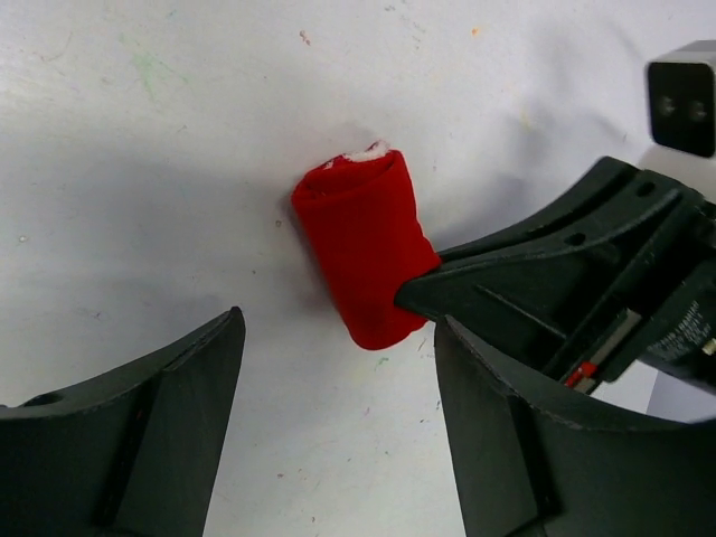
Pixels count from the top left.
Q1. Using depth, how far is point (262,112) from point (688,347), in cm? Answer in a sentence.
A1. A string stretched from point (262,112) to point (688,347) would measure 21.6 cm.

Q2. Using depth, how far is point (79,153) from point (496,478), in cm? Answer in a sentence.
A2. A string stretched from point (79,153) to point (496,478) would measure 15.1 cm.

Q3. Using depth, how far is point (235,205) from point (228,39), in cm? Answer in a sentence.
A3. A string stretched from point (235,205) to point (228,39) would measure 6.1 cm.

